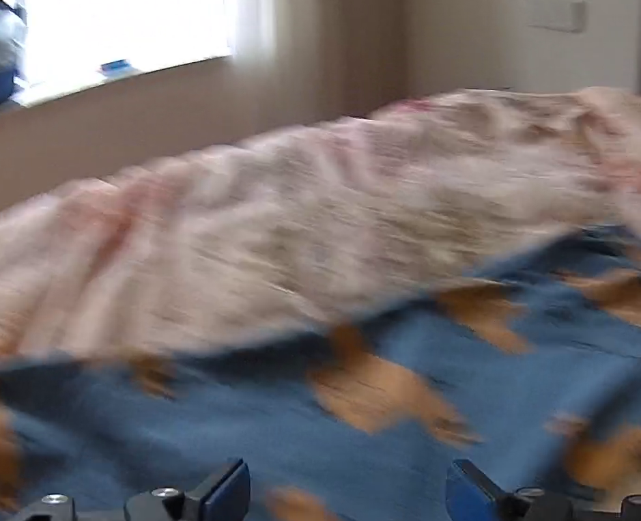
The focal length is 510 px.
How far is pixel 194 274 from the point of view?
0.322m

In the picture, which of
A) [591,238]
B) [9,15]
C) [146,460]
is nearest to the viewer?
[146,460]

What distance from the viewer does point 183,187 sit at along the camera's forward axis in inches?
16.94

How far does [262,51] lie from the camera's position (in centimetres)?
155.0

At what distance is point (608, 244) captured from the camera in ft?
1.056

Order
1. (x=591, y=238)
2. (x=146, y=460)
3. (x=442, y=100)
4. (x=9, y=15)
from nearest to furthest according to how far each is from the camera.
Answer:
(x=146, y=460) → (x=591, y=238) → (x=442, y=100) → (x=9, y=15)

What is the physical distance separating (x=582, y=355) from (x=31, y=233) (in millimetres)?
408

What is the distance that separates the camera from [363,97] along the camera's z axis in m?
1.697

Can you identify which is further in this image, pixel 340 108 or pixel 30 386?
pixel 340 108

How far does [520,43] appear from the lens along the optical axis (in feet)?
4.208

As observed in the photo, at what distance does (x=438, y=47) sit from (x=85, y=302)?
5.179ft

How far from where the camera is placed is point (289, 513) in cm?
17.1

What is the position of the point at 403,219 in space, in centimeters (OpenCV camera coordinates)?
(6.0, -3.1, 36.9)

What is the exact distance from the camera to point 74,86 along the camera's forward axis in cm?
139.3

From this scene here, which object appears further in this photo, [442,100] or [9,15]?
[9,15]

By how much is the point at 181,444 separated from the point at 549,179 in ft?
1.230

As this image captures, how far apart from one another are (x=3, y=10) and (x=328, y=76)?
3.696 feet

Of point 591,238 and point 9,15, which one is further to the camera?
point 9,15

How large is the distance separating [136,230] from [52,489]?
0.751 feet

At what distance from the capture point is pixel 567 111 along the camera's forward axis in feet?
2.057

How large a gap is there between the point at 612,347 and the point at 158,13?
2.288m

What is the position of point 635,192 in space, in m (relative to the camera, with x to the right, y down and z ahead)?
(0.280, -0.072, 0.392)

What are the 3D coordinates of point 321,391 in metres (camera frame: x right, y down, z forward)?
(0.000, 0.061, 0.233)
